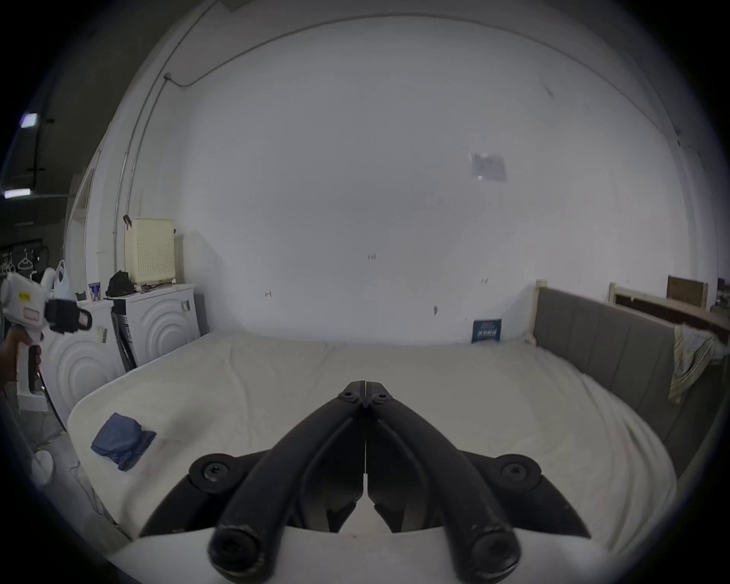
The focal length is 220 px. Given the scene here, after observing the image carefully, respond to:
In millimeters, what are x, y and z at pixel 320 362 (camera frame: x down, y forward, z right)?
(305, 904, -194)

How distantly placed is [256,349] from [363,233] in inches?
32.54

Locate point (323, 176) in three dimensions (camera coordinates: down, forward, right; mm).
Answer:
(-654, 1096, -234)

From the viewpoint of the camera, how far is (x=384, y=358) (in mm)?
945

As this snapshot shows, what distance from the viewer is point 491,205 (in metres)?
0.985

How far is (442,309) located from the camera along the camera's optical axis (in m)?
1.106

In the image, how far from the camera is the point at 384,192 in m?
1.064

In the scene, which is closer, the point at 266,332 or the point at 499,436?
the point at 499,436

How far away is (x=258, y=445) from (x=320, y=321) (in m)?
0.831

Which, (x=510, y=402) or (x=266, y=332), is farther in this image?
(x=266, y=332)

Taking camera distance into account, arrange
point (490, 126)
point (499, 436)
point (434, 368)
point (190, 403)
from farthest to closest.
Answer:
point (490, 126), point (434, 368), point (190, 403), point (499, 436)

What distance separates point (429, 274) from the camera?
43.03 inches

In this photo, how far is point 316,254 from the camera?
45.89 inches

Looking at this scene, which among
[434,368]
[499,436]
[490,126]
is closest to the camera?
[499,436]

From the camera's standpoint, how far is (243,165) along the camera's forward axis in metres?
1.153

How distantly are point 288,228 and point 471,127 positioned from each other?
1246mm

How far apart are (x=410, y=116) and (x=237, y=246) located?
4.406 ft

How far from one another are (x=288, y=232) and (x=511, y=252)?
127.2 centimetres

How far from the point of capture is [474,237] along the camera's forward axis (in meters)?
1.029

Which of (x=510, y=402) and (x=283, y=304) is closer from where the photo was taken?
(x=510, y=402)

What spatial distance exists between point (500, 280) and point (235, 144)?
1964 mm

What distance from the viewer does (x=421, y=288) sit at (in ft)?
3.637

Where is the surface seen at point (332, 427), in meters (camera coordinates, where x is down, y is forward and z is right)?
(0.051, 0.071, -0.012)
